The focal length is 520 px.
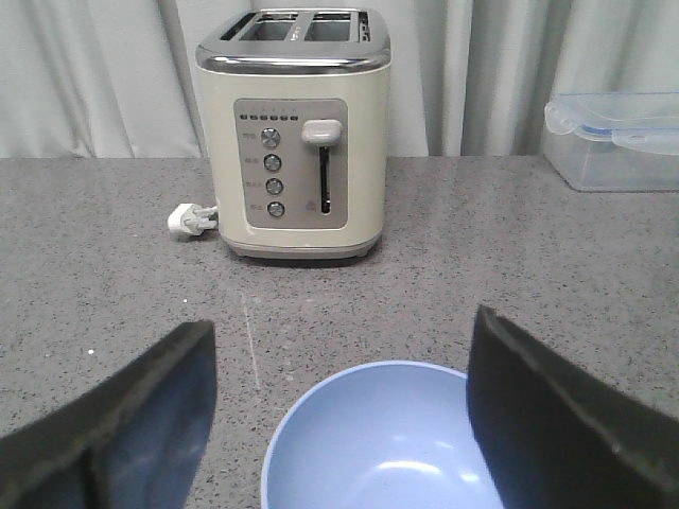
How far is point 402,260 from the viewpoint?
46.9cm

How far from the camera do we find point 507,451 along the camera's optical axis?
0.306ft

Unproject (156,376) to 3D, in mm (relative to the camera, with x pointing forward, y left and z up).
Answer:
(84, 29, -23)

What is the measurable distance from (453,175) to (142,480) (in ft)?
1.888

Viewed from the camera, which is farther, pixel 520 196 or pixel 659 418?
pixel 520 196

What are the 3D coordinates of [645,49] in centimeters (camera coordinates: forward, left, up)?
(63.5, -37.0, 22.0)

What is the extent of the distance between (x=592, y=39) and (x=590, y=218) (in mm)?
236

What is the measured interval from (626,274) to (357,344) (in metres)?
0.247

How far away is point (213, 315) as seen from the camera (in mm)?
408

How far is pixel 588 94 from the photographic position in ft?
2.074

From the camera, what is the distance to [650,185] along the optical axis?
0.566 m

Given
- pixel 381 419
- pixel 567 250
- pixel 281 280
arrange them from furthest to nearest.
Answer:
pixel 567 250
pixel 281 280
pixel 381 419

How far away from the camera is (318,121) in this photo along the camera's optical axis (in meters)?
0.380

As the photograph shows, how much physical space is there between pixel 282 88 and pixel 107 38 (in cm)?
34.5

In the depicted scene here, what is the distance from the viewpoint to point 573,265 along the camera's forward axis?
1.509 feet

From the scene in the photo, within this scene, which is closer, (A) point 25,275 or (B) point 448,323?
(B) point 448,323

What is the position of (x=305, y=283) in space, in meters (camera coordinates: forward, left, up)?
(0.442, 0.030, -0.045)

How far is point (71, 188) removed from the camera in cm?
60.4

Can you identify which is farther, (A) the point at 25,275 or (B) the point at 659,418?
(A) the point at 25,275

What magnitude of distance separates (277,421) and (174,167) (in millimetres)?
415

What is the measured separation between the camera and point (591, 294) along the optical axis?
1.396 ft

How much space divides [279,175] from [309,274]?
9.6cm

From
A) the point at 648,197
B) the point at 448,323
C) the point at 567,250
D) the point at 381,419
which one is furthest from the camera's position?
the point at 648,197
